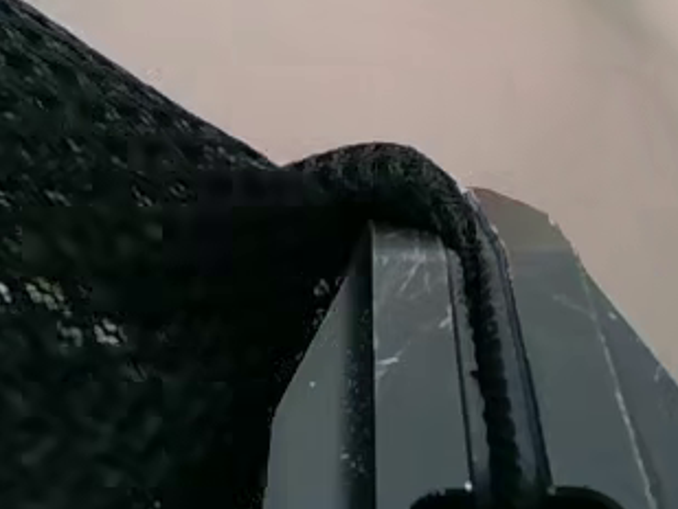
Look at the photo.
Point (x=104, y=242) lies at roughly 0.079 meters from the camera.
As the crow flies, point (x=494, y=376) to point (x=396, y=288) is 0.011 meters.
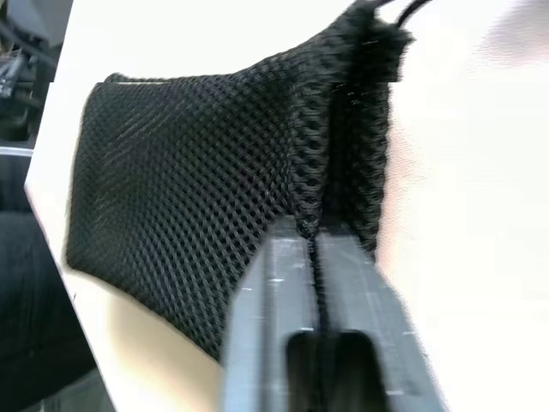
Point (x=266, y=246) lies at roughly 0.071 meters from the camera.
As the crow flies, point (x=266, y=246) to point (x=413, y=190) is 0.055 meters.
